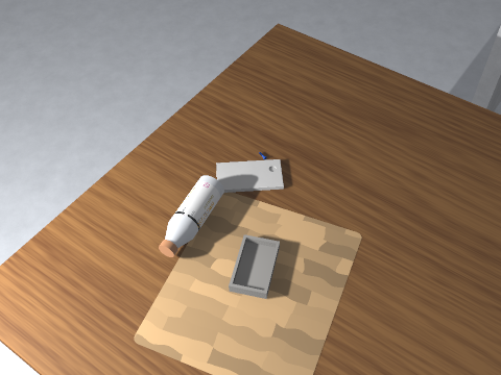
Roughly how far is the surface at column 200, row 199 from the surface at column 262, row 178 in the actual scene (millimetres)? 139
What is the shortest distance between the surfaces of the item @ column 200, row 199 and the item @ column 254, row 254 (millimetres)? 73
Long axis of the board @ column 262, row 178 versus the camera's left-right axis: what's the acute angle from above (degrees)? 4
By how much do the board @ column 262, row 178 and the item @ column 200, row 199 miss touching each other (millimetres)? 6
